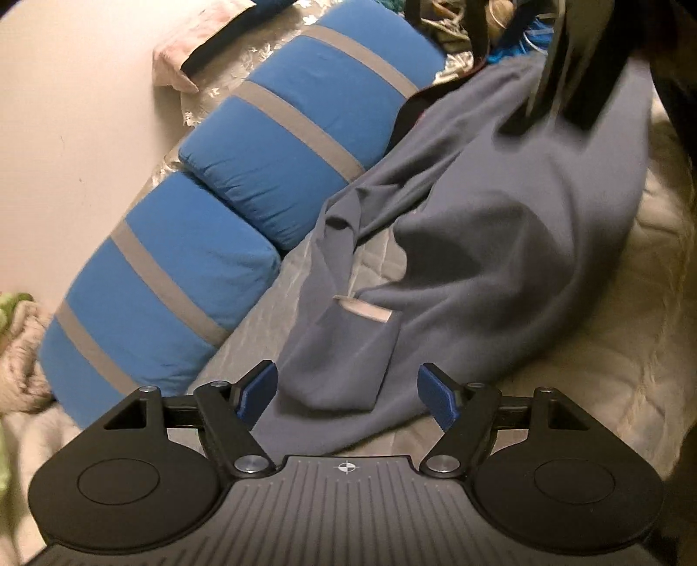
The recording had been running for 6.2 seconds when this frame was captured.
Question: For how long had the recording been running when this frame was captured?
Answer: The recording had been running for 6.2 seconds.

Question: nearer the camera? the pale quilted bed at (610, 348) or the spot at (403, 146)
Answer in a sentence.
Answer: The pale quilted bed at (610, 348) is closest.

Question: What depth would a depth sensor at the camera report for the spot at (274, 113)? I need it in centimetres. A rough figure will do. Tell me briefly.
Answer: 53 cm.

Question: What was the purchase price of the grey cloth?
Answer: The photo cannot show this.

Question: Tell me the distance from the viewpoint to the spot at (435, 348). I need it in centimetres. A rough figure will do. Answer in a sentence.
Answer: It's roughly 24 cm from the lens.

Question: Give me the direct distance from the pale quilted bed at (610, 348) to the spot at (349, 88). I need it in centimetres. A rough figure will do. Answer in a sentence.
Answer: I'd say 60 cm.

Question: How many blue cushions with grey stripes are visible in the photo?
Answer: There are two blue cushions with grey stripes.

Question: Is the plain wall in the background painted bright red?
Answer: No, the wall is a pale, off-white colour.

